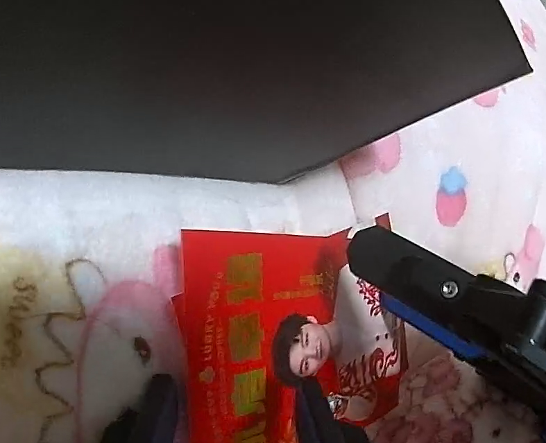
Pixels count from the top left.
1. Estimate depth: point 303,316.
approx. 15.0 cm
2. Depth to point 433,365, please.
approx. 18.7 cm
3. Which is farther out, point 350,189 or point 431,45?
point 350,189
4. Looking at this photo, what's the depth of point 95,109?
approx. 9.3 cm
5. How far away from the viewer does point 466,324 sit?
approx. 9.5 cm
